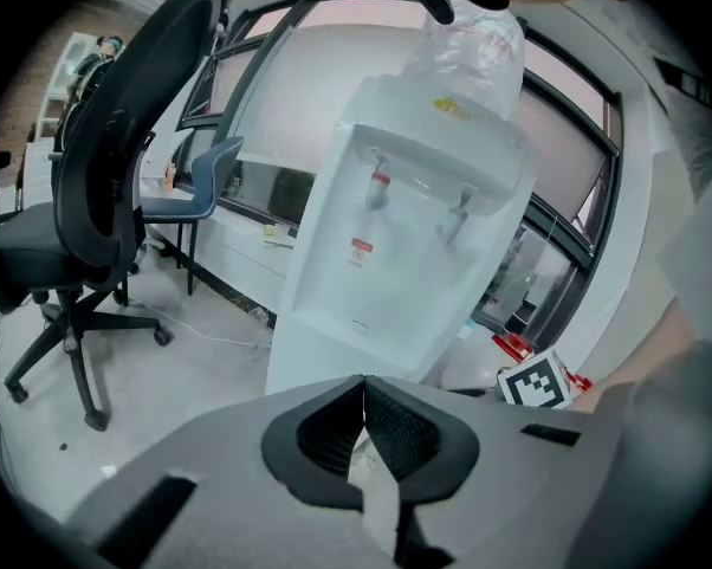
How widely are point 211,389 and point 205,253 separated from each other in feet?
2.403

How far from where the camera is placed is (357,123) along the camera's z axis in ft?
0.667

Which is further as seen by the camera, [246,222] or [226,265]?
[246,222]

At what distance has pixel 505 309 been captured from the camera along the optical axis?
1.011 metres

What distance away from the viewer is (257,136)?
0.948m

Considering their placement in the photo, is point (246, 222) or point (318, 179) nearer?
point (318, 179)

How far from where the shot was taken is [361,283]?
29.8 cm

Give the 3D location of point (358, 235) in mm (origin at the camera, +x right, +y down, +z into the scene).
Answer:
(4, -77, 278)

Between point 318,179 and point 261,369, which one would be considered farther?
point 261,369

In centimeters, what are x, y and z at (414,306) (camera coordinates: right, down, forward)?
(9.8, 3.7, 28.7)

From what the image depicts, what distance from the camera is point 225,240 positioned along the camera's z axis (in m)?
0.762

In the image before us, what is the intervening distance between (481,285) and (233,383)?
745 mm

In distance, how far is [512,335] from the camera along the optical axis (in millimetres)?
453

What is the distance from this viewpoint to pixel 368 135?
0.686ft

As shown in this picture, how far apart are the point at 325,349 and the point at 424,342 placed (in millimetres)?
176

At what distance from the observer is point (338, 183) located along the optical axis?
246 mm

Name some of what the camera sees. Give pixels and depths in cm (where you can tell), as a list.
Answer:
- black office chair (91,226)
- blue chair (202,191)
- dispenser (409,226): 25.8 cm

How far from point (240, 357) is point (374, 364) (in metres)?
0.586
